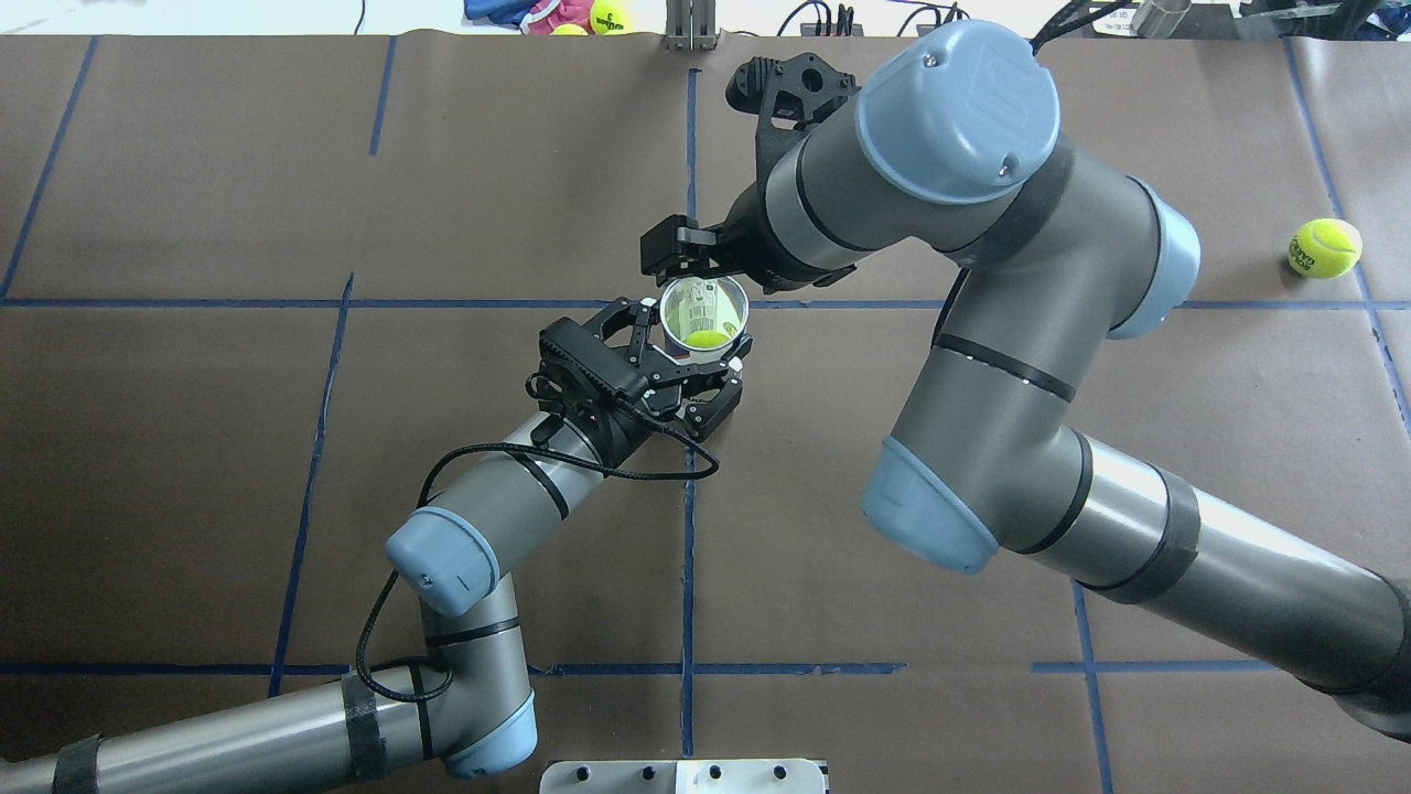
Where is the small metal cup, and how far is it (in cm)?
(1153, 18), 107.8 cm
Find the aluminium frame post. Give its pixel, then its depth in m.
(690, 27), 0.992 m
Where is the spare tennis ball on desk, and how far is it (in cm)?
(605, 17), 112.2 cm
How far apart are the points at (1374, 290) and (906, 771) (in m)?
0.784
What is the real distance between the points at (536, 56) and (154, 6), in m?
0.669
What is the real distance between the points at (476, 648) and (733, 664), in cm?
26.7
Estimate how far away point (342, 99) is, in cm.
99.1
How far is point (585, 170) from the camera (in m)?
0.964
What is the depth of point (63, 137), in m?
0.976
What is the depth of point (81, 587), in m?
0.770
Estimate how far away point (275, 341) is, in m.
0.881
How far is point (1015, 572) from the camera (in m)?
0.792
